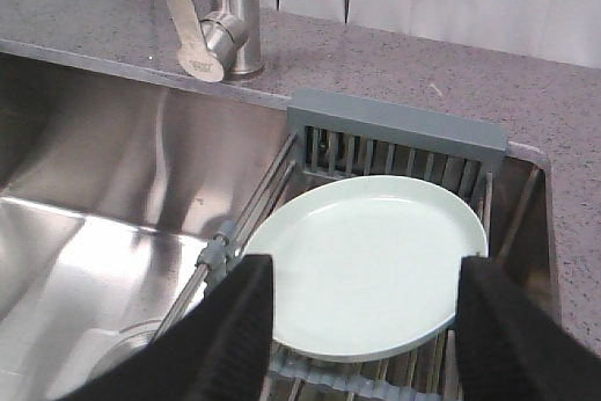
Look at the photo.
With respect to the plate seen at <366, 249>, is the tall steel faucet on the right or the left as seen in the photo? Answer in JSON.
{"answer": "left"}
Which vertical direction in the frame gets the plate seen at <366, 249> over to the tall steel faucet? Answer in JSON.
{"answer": "up"}
